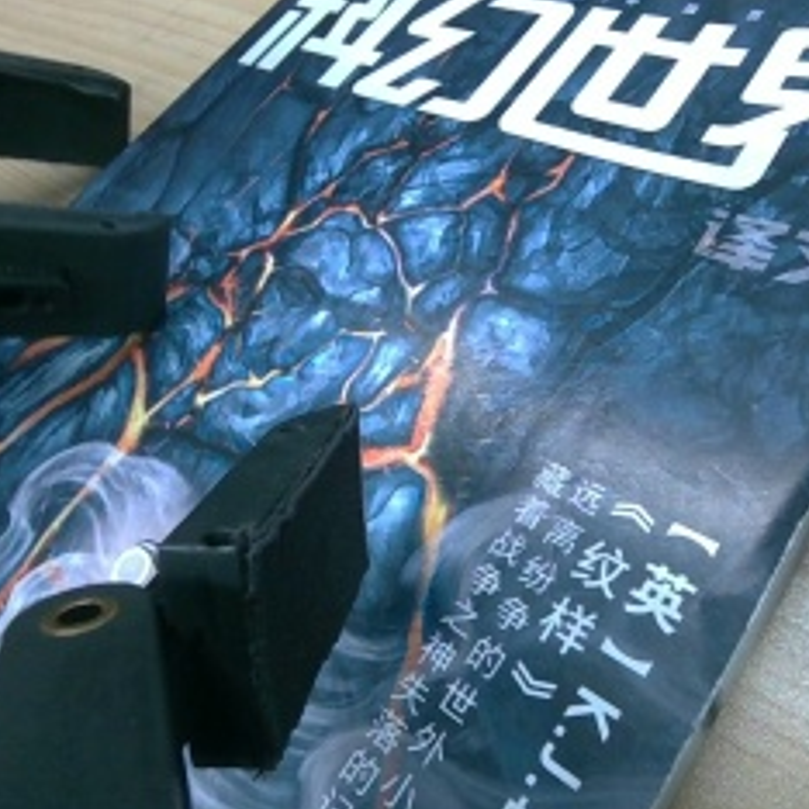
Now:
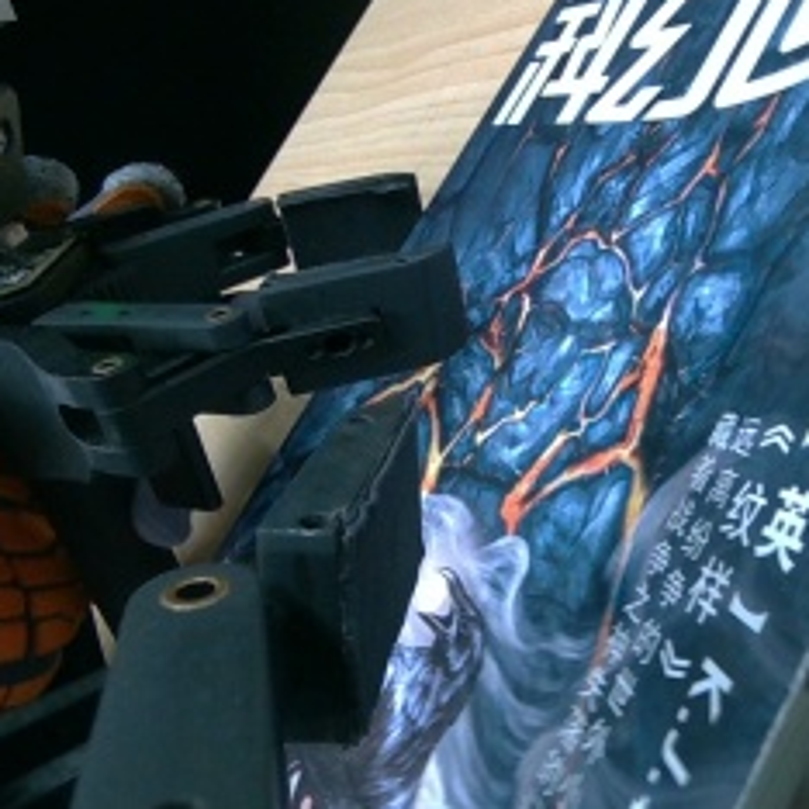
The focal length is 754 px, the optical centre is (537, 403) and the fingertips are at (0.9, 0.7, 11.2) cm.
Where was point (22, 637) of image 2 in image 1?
out of view
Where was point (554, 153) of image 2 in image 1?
[314, 115]
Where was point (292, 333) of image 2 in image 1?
out of view
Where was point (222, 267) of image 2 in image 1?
out of view
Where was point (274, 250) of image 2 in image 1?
out of view
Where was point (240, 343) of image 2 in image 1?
out of view
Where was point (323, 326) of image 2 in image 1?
out of view
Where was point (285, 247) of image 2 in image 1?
out of view
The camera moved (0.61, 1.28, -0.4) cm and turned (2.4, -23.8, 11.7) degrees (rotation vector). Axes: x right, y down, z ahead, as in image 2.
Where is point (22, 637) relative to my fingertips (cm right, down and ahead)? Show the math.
In image 1: out of view, so can't triangulate
Depth ≈ 18.7 cm
Right of the camera ≈ -12.9 cm
Down from the camera ≈ 5.9 cm
Offset = (right, down, depth) - fingertips = (-12.9, 5.9, 18.7) - (0.9, 0.7, 11.2) = (-13.8, 5.2, 7.5) cm
Between the fingers? no
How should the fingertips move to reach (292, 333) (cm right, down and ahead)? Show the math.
In image 1: out of view, so can't triangulate
Depth ≈ 14.6 cm
Right of the camera = (x - centre x) × depth / focal length = (292 - 537) × 14.6 / 754 = -4.7 cm
Down from the camera = (y - centre y) × depth / focal length = (333 - 403) × 14.6 / 754 = -1.4 cm
Offset = (right, down, depth) - fingertips = (-4.7, -1.4, 14.6) - (0.9, 0.7, 11.2) = (-5.6, -2.1, 3.4) cm
Between the fingers? no
